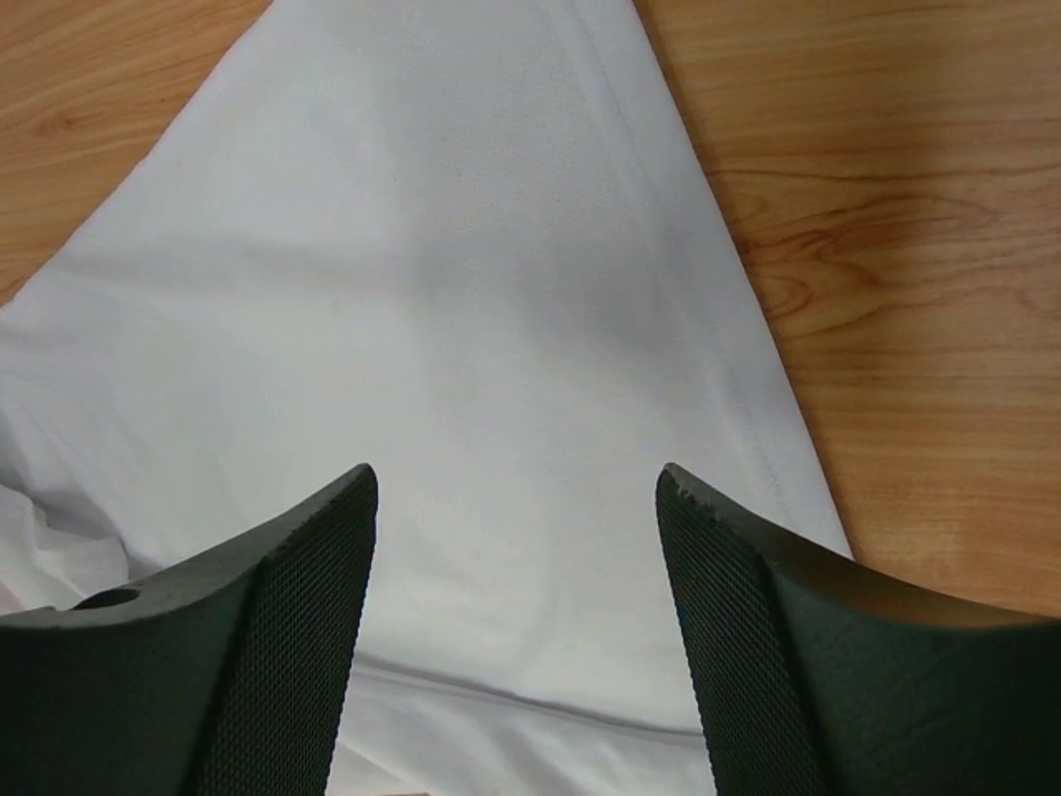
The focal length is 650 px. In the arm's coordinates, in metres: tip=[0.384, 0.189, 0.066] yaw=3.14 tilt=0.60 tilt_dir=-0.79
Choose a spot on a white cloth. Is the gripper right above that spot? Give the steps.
White cloth: pixel (421, 244)
Spot straight below the gripper: (590, 401)
Offset right in the picture ≈ -0.053 m
Offset up in the picture ≈ 0.042 m
Picture right, in the arm's axes = (cos(yaw), sin(yaw)) = (cos(3.14), sin(3.14)) = (-1.000, 0.002)
Picture up, in the arm's axes = (-sin(yaw), cos(yaw)) = (-0.002, -1.000)
Move = offset right × picture right + offset up × picture up = -0.053 × (-1.000, 0.002) + 0.042 × (-0.002, -1.000) = (0.053, -0.042) m
Target = tip + move = (0.384, 0.189) + (0.053, -0.042) = (0.437, 0.147) m
Length of the move = √(0.053² + (-0.042)²) = 0.068 m
Lined up (within 0.02 m)? 0.068 ≥ 0.02, so no
